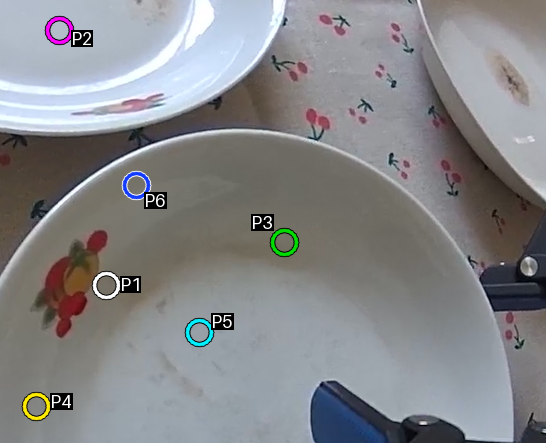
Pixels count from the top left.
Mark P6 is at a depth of 15.4 cm.
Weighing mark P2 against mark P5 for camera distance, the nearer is mark P5.
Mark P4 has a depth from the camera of 13.2 cm.
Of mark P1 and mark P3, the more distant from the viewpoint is mark P3.
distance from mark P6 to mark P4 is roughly 6.6 cm
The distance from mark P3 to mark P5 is 4.1 cm.
